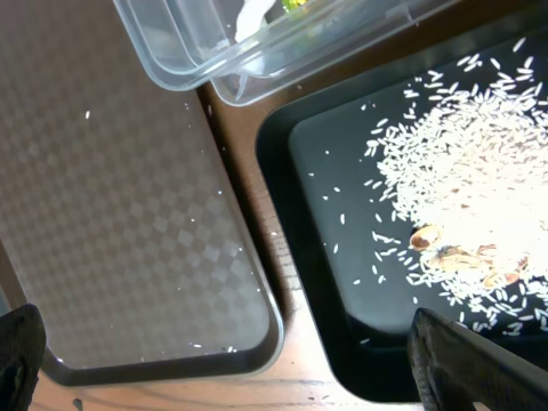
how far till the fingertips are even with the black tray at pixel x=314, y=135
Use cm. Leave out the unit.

16.0

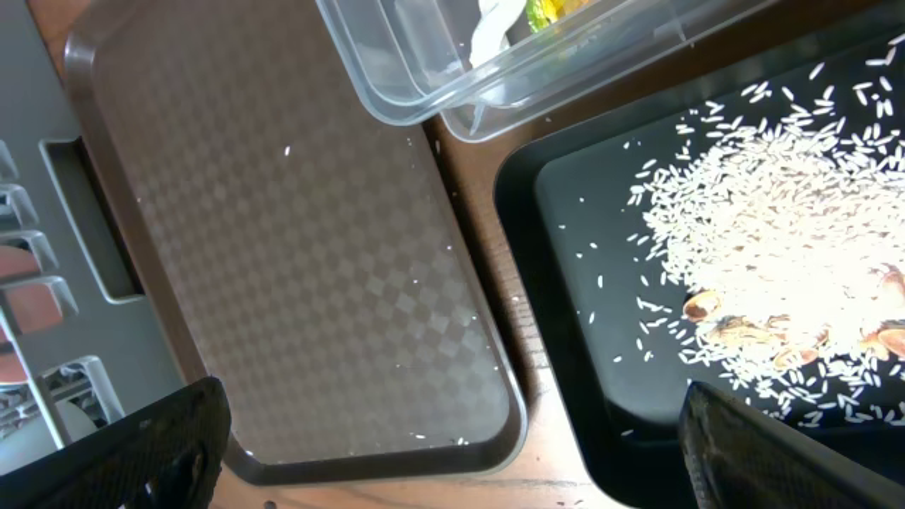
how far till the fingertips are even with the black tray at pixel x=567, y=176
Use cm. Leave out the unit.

16.1

